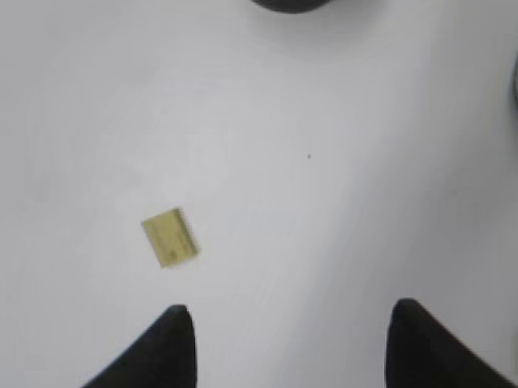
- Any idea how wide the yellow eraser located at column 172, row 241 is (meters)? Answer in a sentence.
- The yellow eraser located at column 172, row 241 has a width of 0.024 meters.
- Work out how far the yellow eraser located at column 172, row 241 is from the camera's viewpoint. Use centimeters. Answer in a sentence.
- The distance from the camera to the yellow eraser located at column 172, row 241 is 31.2 centimeters.
